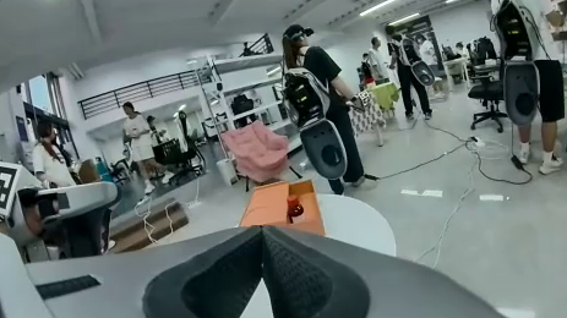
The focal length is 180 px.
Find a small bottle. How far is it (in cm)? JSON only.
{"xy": [294, 207], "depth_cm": 48.6}
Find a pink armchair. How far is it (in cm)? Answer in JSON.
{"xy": [259, 151], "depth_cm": 255.9}
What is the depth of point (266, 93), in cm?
664.3
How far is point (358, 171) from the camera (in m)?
1.71
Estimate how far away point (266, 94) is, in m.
6.65
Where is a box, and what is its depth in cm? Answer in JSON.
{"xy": [267, 209], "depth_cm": 55.4}
